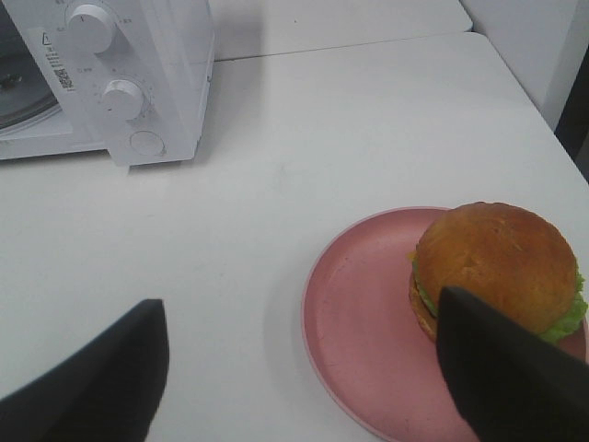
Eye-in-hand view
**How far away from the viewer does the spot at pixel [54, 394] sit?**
75 millimetres

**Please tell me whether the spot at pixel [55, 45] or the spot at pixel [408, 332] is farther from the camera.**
The spot at pixel [55, 45]

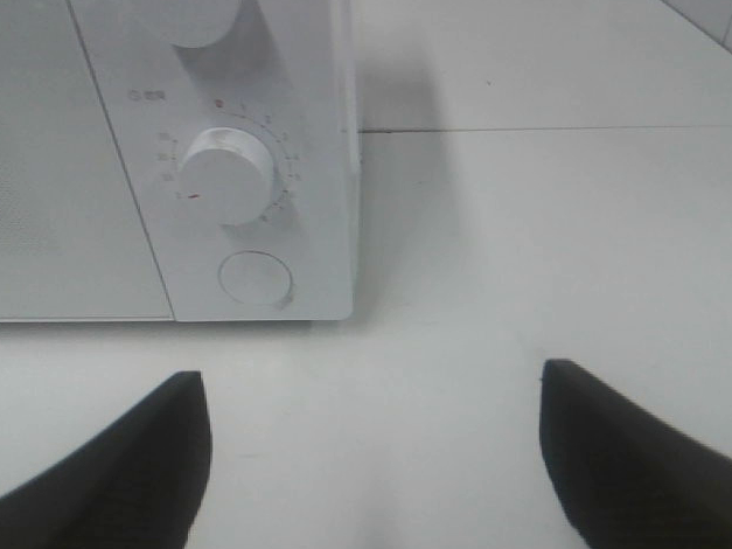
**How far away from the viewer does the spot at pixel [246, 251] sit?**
274 millimetres

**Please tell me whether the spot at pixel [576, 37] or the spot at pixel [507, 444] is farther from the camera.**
The spot at pixel [576, 37]

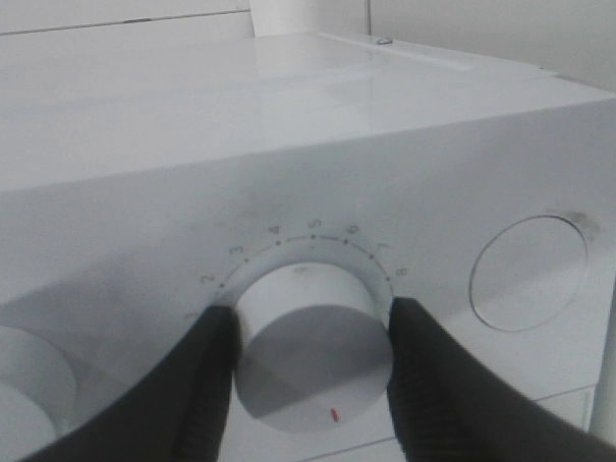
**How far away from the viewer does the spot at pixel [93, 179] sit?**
104 millimetres

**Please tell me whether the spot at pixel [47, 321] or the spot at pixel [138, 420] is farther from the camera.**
The spot at pixel [47, 321]

